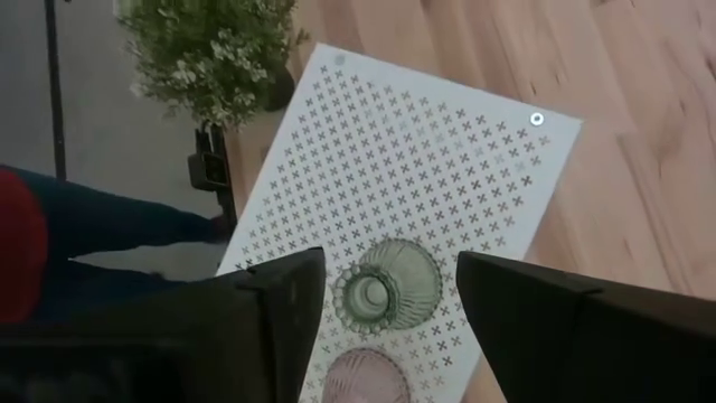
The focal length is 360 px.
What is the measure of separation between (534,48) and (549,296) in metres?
0.434

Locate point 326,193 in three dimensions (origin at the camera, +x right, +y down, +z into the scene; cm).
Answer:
(-2.7, -0.8, 31.0)

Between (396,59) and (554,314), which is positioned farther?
(396,59)

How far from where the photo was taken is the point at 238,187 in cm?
50.9

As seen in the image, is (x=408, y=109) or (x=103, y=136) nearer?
(x=408, y=109)

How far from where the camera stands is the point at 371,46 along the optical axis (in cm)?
48.0

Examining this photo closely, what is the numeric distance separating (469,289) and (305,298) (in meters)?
0.045

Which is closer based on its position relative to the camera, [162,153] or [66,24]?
[162,153]

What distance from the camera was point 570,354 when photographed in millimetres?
64

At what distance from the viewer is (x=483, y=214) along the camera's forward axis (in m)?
0.269

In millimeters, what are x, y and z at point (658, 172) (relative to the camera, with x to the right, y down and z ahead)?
(307, -31, 367)

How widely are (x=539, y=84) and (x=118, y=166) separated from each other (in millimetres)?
1877

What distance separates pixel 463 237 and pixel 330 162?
126mm

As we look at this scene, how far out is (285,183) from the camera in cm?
32.2

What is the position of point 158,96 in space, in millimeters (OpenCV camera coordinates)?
(-209, -111, 378)

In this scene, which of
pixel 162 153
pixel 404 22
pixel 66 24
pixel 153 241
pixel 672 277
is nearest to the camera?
pixel 672 277

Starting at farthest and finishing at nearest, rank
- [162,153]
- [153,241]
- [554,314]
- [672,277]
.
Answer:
[162,153] > [153,241] > [672,277] > [554,314]

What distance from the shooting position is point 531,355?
7.4cm

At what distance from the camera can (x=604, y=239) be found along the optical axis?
37.4cm

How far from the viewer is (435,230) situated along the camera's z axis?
27.8 centimetres

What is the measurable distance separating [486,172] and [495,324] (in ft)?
0.662

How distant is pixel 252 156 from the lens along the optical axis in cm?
50.8

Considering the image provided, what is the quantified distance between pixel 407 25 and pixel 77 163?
1976 millimetres
